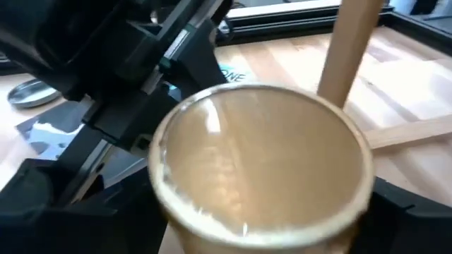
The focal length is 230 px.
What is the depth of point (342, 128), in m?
0.08
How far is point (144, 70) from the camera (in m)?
0.10
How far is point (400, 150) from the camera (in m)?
0.20
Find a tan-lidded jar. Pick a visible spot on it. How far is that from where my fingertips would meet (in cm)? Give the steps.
Where the fingertips would meet: at (248, 166), depth ~ 10.9 cm
Tan-lidded jar: at (261, 166), depth ~ 7.0 cm
Forward = object depth - fingertip depth = 7.0 - 10.9 = -3.9 cm
Right of the fingertips ~ 0.0 cm
Down from the fingertips ~ -0.6 cm
Total distance = sqrt(forward**2 + right**2 + down**2) = sqrt((-3.9)**2 + 0.0**2 + (-0.6)**2) = 3.9 cm
